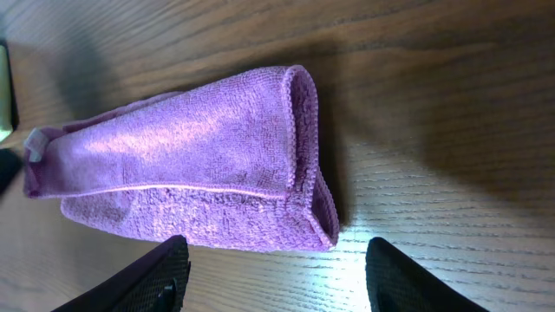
how far in front of the tool tip is the cloth at 189,165, along the approach
[A] 2 inches
[B] 7 inches
[C] 3 inches
C
How far does the cloth at 189,165 sit to either side of the jaws?
[A] left by 2 inches
[B] right by 2 inches
A
How distant is the small white label at 37,139 from the gripper fingertips?
[A] 21 inches
[B] 40 inches
[C] 11 inches
C
